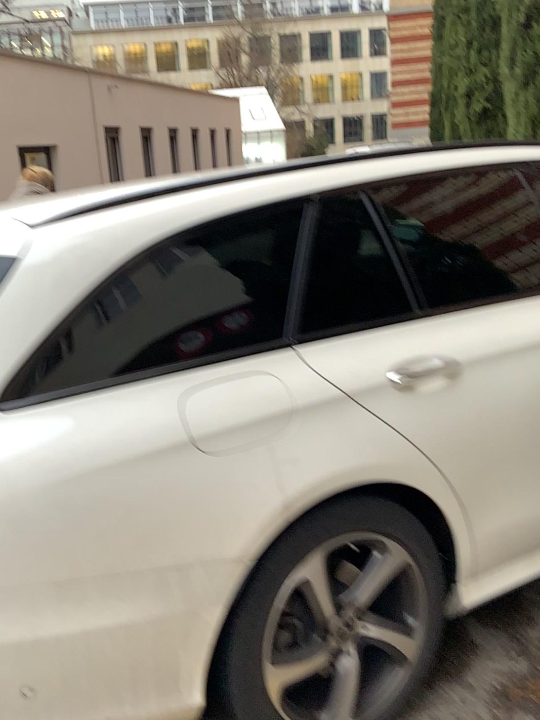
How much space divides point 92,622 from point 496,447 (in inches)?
44.5

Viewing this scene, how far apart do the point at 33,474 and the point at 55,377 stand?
224mm

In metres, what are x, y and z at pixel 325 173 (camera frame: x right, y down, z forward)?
(0.15, -0.50, 2.12)

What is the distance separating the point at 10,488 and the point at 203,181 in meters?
0.88

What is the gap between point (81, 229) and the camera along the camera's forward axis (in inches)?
70.1

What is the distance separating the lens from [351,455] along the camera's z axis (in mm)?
1851

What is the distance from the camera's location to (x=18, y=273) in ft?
5.50

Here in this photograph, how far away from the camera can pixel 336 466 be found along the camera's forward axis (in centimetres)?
183

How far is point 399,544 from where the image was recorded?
2.00 metres

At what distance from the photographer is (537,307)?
2.26 m

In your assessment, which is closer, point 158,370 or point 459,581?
point 158,370

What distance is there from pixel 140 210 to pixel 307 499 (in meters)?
0.78

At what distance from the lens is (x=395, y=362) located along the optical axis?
6.47 ft

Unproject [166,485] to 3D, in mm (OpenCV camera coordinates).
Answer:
(-215, 259, 1640)

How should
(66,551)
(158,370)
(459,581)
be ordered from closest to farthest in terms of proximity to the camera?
(66,551)
(158,370)
(459,581)

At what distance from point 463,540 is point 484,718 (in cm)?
45

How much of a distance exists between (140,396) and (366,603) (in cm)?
80

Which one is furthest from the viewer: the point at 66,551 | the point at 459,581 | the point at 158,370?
the point at 459,581

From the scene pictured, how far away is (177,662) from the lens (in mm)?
1693

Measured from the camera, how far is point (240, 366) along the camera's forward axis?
5.92 feet

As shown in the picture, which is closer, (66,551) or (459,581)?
(66,551)

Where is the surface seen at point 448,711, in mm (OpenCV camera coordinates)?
(463, 915, 2119)
